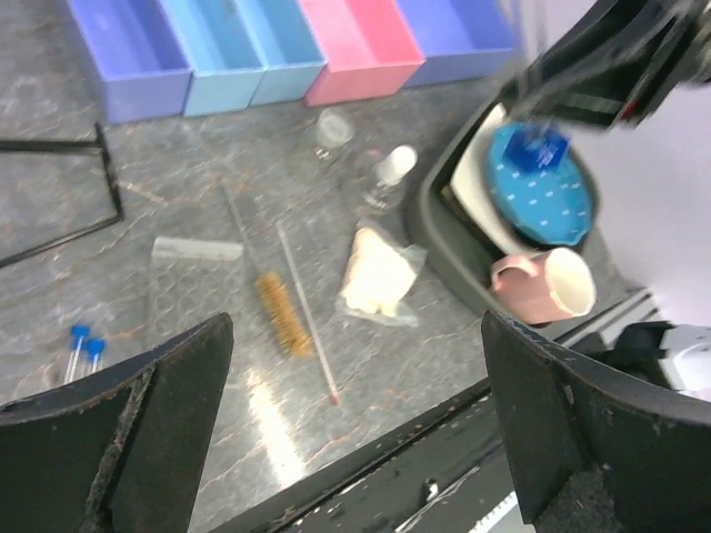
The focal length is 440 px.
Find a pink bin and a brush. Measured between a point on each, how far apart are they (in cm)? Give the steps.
Pink bin: pixel (367, 41), depth ≈ 61.0 cm
Brush: pixel (292, 335), depth ≈ 42.3 cm
Difference in the image plane ≈ 39.2 cm
Depth difference = 61.0 - 42.3 = 18.7 cm
Straight-line distance = sqrt(difference in the image plane^2 + depth difference^2) = sqrt(39.2^2 + 18.7^2) = 43.4 cm
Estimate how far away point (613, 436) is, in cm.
7.1
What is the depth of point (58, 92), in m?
0.394
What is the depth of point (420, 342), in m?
0.519
